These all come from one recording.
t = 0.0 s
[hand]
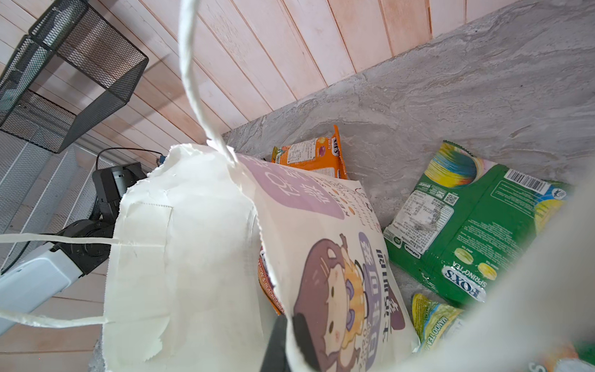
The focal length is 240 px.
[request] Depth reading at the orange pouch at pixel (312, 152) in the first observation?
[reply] 17.5 in
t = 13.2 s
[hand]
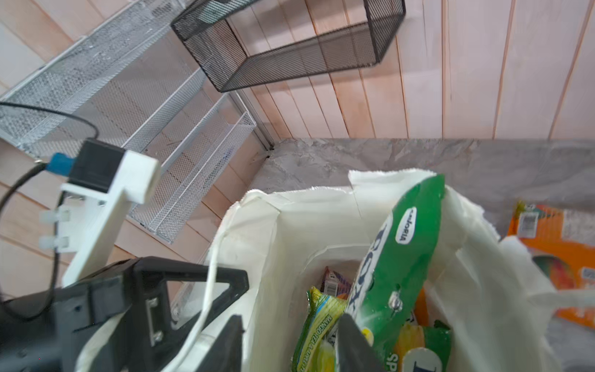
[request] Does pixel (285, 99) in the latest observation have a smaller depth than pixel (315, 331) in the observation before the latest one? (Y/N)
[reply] N
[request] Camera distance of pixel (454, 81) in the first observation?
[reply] 15.5 in
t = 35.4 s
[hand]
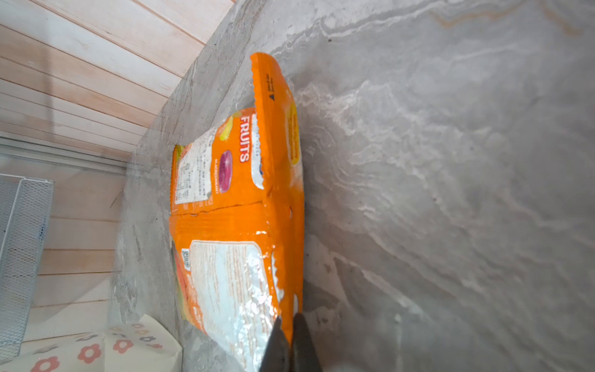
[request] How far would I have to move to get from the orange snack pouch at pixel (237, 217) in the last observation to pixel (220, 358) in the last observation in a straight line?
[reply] 4.6 in
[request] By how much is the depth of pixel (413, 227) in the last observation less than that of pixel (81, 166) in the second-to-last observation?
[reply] 3.0 in
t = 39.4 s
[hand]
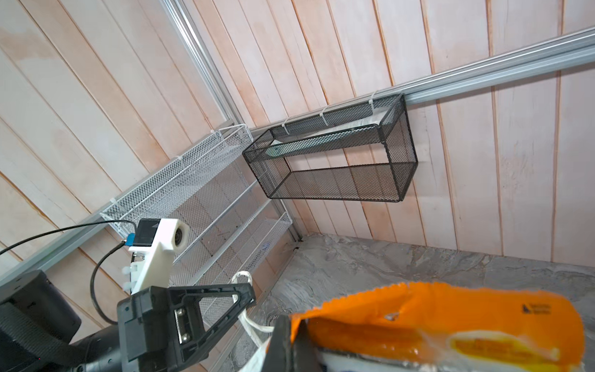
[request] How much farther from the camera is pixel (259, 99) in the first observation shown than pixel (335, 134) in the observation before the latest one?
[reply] 19.2 in
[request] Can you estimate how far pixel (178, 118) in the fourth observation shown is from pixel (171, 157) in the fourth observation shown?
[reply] 3.8 in
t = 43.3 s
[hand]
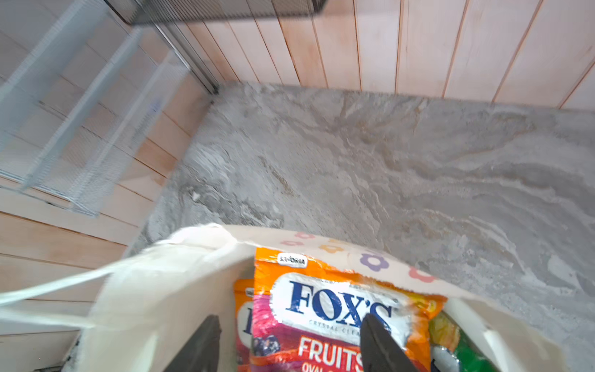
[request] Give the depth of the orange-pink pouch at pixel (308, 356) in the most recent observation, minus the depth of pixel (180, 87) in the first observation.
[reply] -16.8 in
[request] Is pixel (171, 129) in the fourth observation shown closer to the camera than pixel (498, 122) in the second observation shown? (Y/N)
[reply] N
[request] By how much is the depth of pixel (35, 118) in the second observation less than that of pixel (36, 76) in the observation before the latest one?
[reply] 2.6 in
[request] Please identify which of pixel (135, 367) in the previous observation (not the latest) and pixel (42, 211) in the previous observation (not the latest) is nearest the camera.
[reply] pixel (135, 367) in the previous observation (not the latest)
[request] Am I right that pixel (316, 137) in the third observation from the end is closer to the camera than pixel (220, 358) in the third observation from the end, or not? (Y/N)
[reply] Y
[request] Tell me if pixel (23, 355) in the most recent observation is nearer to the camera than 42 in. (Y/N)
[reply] Y
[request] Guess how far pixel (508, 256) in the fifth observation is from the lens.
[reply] 12.4 in
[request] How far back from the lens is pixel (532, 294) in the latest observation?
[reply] 11.5 in
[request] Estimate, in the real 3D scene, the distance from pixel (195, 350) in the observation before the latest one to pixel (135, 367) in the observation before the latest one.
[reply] 1.8 in
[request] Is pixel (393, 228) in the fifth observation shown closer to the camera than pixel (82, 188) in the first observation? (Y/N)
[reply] Y
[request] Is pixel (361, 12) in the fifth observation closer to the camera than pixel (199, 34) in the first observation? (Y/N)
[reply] Y
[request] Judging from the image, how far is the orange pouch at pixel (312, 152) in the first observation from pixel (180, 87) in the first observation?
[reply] 14.9 in
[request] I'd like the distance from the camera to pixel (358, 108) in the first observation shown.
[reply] 18.7 in
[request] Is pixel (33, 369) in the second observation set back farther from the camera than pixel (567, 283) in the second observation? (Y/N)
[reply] N
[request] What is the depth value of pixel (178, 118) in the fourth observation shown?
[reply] 24.5 in
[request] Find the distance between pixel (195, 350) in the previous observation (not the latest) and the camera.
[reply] 8.3 in
